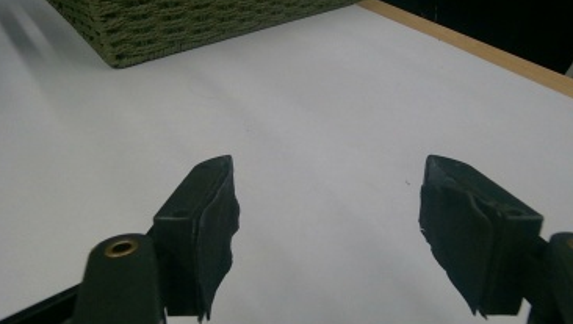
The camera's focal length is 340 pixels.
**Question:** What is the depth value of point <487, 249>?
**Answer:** 2.8 in

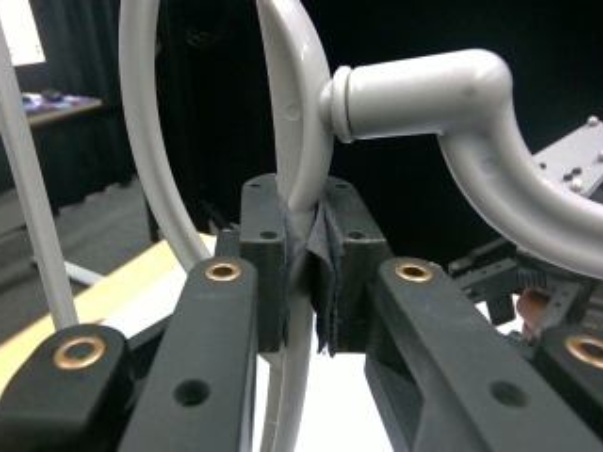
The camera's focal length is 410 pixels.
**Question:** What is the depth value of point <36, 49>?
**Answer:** 59.0 in

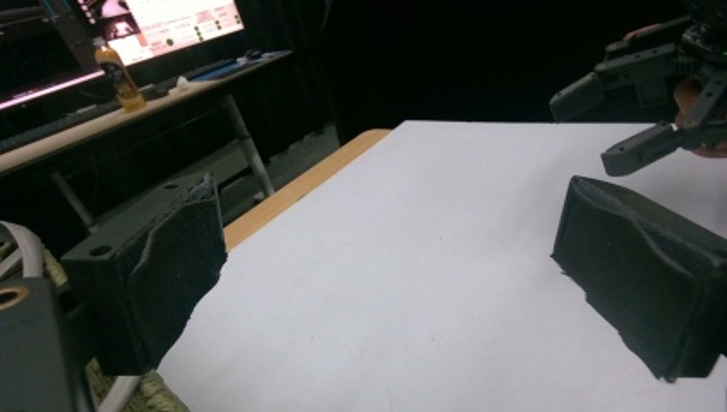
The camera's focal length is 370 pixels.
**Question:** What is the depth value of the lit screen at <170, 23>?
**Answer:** 60.8 in

